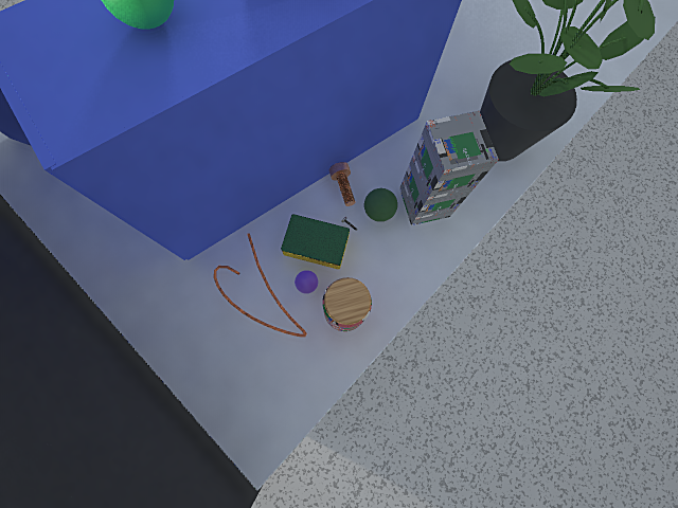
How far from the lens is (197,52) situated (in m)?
0.364

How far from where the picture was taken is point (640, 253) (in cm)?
140.8

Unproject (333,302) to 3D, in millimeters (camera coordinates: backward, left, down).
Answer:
(-500, 8, 67)

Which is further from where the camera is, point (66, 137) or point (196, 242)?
point (196, 242)

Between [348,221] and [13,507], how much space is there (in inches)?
20.70

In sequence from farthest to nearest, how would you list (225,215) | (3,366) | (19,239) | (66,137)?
1. (19,239)
2. (225,215)
3. (3,366)
4. (66,137)

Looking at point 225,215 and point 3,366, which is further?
point 225,215

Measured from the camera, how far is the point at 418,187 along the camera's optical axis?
1.886 ft

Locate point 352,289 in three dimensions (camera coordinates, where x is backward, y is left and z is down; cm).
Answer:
(-50.6, -1.9, 5.0)

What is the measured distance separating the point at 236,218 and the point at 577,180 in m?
1.473

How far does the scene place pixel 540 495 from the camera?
1175 millimetres

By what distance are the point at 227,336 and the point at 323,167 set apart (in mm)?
337

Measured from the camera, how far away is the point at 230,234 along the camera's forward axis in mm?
651

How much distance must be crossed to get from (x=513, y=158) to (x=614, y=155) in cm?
119.5

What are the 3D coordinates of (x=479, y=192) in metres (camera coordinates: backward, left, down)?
(-0.684, -0.266, -0.117)

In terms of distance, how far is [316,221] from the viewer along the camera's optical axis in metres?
0.622

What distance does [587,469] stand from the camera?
1.199 m

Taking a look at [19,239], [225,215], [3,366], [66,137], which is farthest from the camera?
[19,239]

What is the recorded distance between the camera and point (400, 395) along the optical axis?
49.21 inches

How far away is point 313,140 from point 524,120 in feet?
1.116

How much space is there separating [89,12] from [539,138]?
2.096ft

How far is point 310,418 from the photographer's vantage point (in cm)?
57.1
